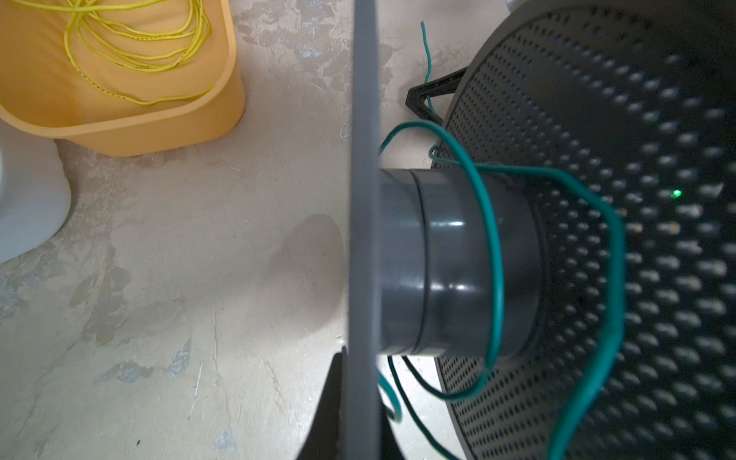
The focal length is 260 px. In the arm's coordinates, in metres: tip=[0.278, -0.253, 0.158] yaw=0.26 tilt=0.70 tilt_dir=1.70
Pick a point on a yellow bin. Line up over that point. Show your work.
Yellow bin: pixel (52, 104)
Going straight down, the gripper lands at: (333, 321)
Error right in the image ≈ -0.229 m
Error up in the image ≈ 0.163 m
Image right, in the arm's axes = (cos(yaw), sin(yaw)) = (cos(0.26), sin(0.26)) = (0.966, 0.257)
Image up, in the arm's axes = (-sin(yaw), cos(yaw)) = (-0.257, 0.966)
Move = error right · image right + error up · image up = -0.229 · (0.966, 0.257) + 0.163 · (-0.257, 0.966) = (-0.263, 0.099) m
Target = tip + move = (0.278, -0.253) + (-0.263, 0.099) = (0.015, -0.154) m
Distance to move = √((-0.263)² + 0.099²) = 0.281 m
Lined up to begin with (within 0.02 m)? 0.281 ≥ 0.02, so no
